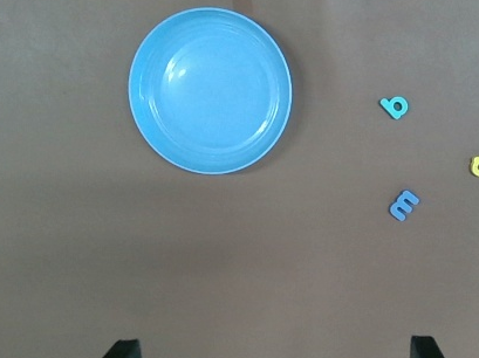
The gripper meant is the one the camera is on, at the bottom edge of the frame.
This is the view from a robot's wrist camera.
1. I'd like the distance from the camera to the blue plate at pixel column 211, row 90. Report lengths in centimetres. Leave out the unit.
56.5
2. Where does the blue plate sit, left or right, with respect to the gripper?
left
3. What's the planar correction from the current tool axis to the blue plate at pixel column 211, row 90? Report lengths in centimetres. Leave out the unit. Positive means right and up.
(-10.9, 13.1)
